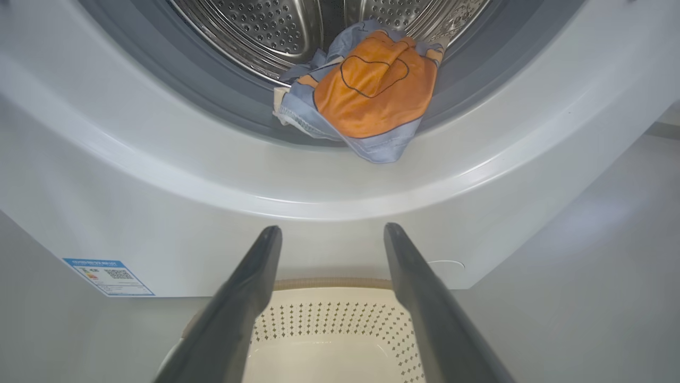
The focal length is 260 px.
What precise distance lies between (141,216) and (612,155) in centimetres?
43.5

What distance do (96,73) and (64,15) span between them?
0.110 feet

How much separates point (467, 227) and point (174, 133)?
303mm

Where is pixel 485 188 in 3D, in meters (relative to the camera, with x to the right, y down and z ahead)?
(0.139, 0.005, 0.247)

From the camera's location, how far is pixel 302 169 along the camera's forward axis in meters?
0.232

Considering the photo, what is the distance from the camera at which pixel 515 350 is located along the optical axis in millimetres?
400

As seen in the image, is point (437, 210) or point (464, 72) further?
point (437, 210)

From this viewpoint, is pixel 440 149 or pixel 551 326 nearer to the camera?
pixel 440 149

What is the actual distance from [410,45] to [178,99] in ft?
0.607

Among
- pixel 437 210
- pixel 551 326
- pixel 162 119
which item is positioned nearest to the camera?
pixel 162 119

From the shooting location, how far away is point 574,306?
0.468 metres

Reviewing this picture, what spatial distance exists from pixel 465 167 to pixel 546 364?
1.300 ft

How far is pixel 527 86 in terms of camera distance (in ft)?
0.636

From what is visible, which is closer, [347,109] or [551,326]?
[347,109]

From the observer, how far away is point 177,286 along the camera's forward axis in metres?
0.337

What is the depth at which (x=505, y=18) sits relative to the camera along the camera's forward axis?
0.177 m

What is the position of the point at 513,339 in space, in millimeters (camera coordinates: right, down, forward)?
(284, 254, 412)

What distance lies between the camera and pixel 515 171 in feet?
0.764

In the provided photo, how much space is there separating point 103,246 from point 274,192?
187 mm

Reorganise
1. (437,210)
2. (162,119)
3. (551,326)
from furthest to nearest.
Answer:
(551,326) > (437,210) > (162,119)

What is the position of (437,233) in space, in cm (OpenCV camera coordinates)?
(11.3, 5.8, 30.1)

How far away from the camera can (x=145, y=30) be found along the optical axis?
145 mm

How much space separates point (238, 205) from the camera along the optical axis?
0.777ft
